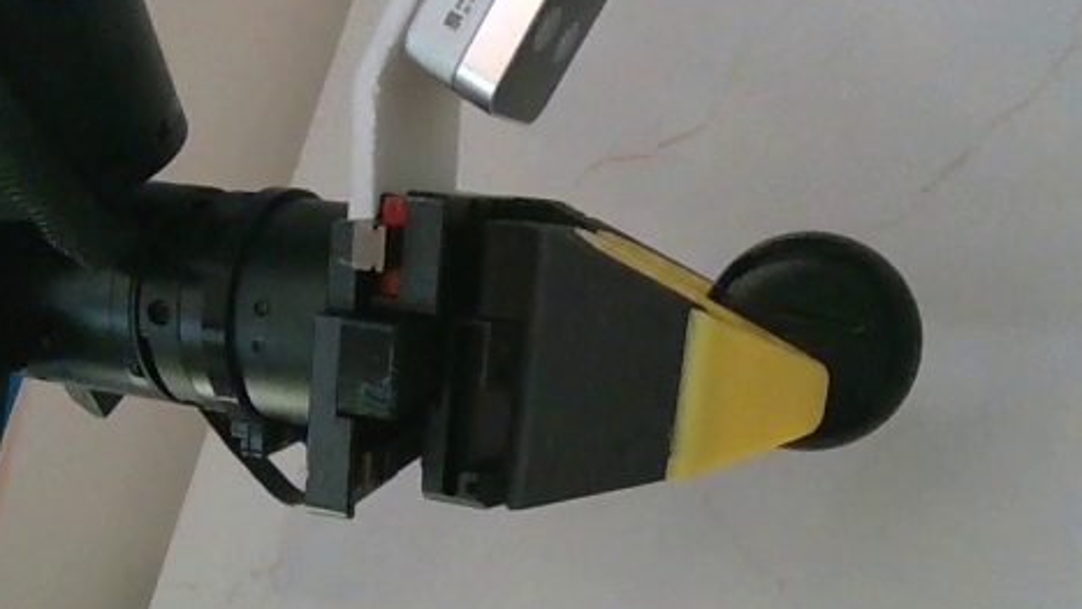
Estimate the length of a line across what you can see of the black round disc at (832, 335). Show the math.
Physical size ≈ 4.6 cm
Endpoints: (783, 238), (879, 425)
Apparent size = √((879 - 783)² + (425 - 238)²) = 210 px
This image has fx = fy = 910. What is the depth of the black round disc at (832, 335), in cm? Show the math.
Distance = focal length × physical size / apparent size = 910 × 4.6 / 210 = 19.9 cm
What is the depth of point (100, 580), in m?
0.756
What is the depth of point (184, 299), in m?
0.205
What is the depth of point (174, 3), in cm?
74.7
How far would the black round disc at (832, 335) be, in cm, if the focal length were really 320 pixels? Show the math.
Distance = focal length × physical size / apparent size = 320 × 4.6 / 210 = 7.0 cm
